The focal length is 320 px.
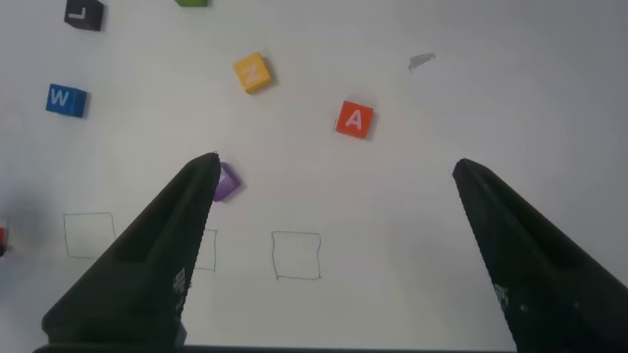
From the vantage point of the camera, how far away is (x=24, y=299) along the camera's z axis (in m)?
0.35

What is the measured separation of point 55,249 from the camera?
0.35 m

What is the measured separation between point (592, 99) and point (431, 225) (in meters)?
0.20

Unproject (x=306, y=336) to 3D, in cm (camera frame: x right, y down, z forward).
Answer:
(-0.5, 16.2, 32.8)

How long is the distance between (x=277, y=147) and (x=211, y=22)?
0.496 feet

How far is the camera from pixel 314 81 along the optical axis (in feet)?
1.07

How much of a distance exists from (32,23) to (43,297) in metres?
0.30

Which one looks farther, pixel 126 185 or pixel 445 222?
pixel 126 185

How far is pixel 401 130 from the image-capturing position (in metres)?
0.32

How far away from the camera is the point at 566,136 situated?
1.016 feet

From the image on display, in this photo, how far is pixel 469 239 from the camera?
31.6 centimetres

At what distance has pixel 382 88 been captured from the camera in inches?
12.69

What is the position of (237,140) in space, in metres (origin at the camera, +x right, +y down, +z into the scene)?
(-0.077, -0.041, 0.333)

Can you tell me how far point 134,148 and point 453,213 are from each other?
1.116ft

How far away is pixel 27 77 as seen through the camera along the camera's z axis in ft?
1.15

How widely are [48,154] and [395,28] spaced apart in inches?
15.67

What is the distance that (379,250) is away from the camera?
0.32m

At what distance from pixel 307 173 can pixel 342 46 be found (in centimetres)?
13.4

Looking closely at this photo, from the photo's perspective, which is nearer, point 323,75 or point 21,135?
point 323,75

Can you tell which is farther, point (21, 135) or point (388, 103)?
point (21, 135)

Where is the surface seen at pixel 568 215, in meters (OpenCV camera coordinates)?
(0.253, 0.035, 0.309)
